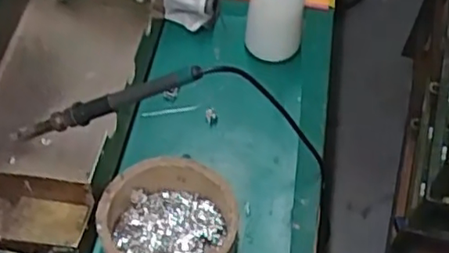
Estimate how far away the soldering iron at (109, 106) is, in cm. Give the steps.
Opposite edges: (16, 135), (202, 75)
True size across the line of sight ≈ 18.1 cm
Size in the image = √((202 − 16)² + (135 − 75)²) = 195 px
Focal length ≈ 620 px
Depth = focal length × true size / size in the image = 620 × 18.1 / 195 = 57.5 cm
